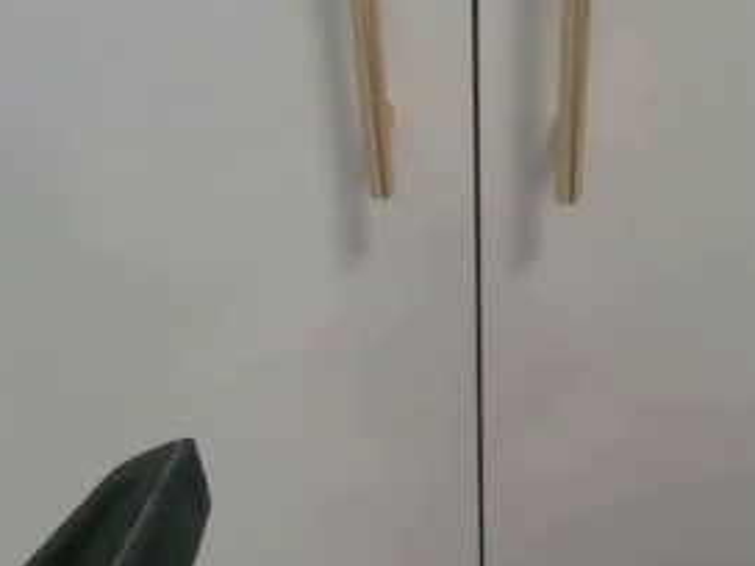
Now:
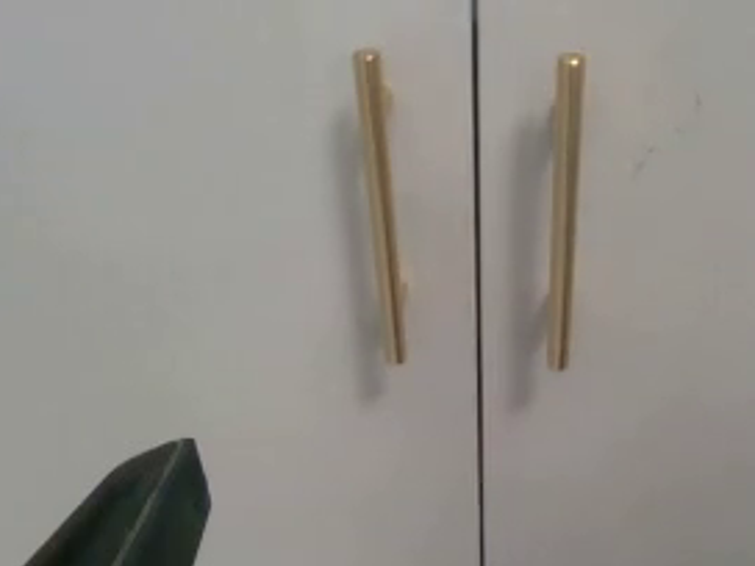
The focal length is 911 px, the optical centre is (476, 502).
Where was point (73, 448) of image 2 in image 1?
[19, 320]
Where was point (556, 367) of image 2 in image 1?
[563, 204]
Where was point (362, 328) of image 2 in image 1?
[341, 160]
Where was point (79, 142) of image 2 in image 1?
out of view
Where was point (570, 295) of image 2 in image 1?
[579, 106]
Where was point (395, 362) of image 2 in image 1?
[379, 200]
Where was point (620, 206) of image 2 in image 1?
out of view
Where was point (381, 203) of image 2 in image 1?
out of view
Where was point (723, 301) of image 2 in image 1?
out of view
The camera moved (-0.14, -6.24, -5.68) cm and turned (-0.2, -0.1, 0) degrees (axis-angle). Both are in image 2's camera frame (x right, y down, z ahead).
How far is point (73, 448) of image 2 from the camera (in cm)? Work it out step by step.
Same point in image 1: (19, 320)
Lens distortion: small
With the camera's turn undone = (19, 320) rotated by (0.2, 0.1, 0) degrees = (21, 317)
Parallax in y = 317 − 448 = -131 px
Pixels from centre = 317 − 502 = -185 px
Depth = (focal length × move down − pixels from centre × move ahead) / parallax = (911 × (-6.24) − (-185) × (-5.68)) / (-131) = (-5684.64 − 1050.8) / (-131) = -6735.44 / (-131) = 51.4 cm
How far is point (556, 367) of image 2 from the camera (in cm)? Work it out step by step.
Same point in image 1: (563, 204)
Lens distortion: small
With the camera's turn undone = (563, 204) rotated by (0.2, 0.1, 0) degrees = (565, 200)
Parallax in y = 200 − 367 = -167 px
Pixels from centre = 200 − 502 = -302 px
Depth = (focal length × move down − pixels from centre × move ahead) / parallax = (911 × (-6.24) − (-302) × (-5.68)) / (-167) = (-5684.64 − 1715.36) / (-167) = -7400 / (-167) = 44.3 cm
